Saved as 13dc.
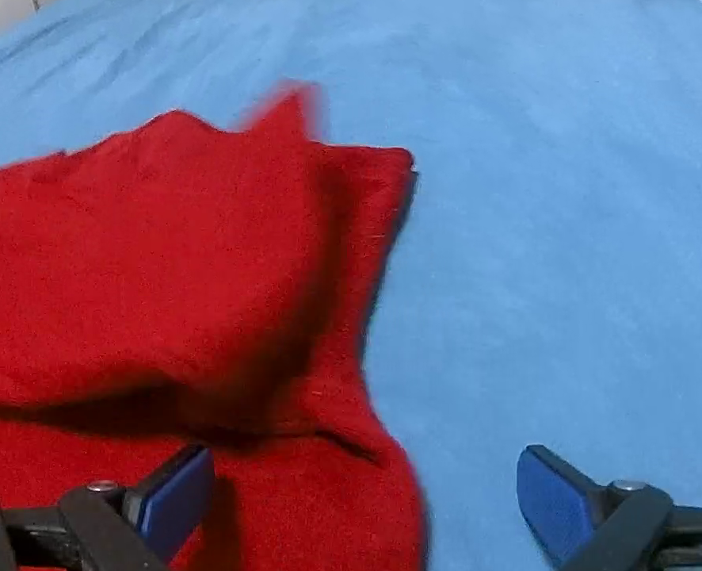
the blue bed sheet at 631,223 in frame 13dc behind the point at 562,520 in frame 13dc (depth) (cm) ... 11.2
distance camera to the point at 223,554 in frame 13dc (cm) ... 13.0
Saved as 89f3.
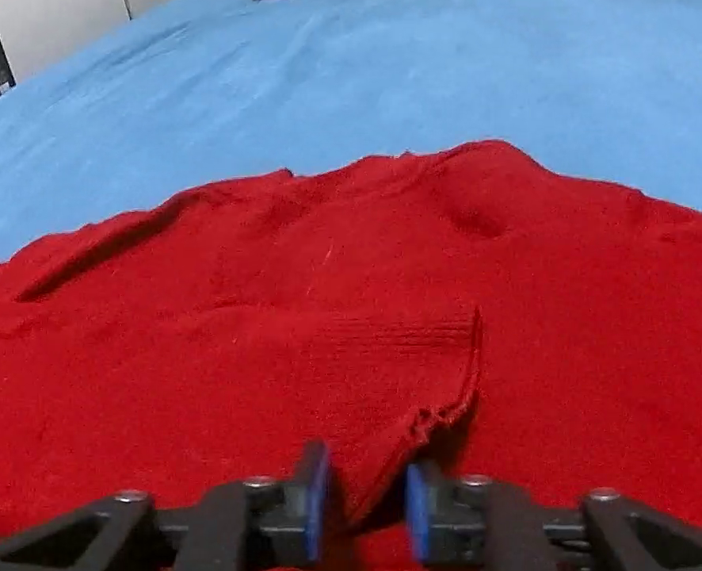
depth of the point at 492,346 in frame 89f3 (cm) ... 17.2
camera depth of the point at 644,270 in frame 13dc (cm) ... 19.0
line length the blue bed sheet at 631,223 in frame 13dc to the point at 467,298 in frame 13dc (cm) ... 8.1
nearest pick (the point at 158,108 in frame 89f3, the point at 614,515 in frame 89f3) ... point at 614,515 in frame 89f3
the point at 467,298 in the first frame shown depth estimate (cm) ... 19.2
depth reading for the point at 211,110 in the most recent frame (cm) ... 49.5
